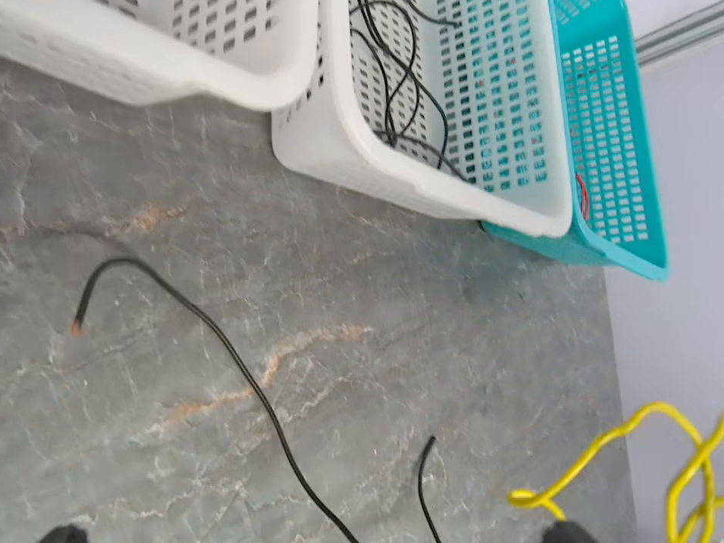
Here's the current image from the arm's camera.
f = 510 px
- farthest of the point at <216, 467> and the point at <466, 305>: point at <466, 305>
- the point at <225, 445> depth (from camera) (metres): 0.29
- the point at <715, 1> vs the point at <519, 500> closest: point at <519, 500>
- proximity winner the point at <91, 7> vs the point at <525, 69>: point at <91, 7>
